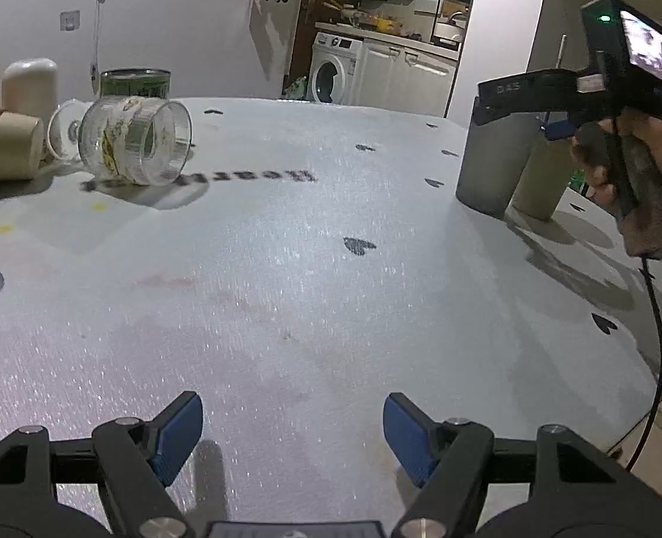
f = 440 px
Who's closer to the camera, the table seen at (265, 293) or the spot at pixel (348, 103)? Tell me briefly.
Closer: the table seen at (265, 293)
Who's closer to the camera, the spot at pixel (512, 156) or the spot at pixel (141, 473)? Tell me briefly.
Closer: the spot at pixel (141, 473)
Who's closer to the camera, the spot at pixel (419, 105) or the spot at pixel (548, 334)? Tell me briefly.
Closer: the spot at pixel (548, 334)
Who's closer to the camera, the spot at pixel (231, 324) or the spot at pixel (43, 476)? Tell me briefly.
Closer: the spot at pixel (43, 476)
I'm wondering how far the spot at pixel (231, 324) is from the table seen at (265, 293). Tell me briefly.
About 0.035 metres apart.
How far is the spot at pixel (548, 334) located from the spot at pixel (43, 476)? Tell me briefly.
About 0.289 metres, straight-line.
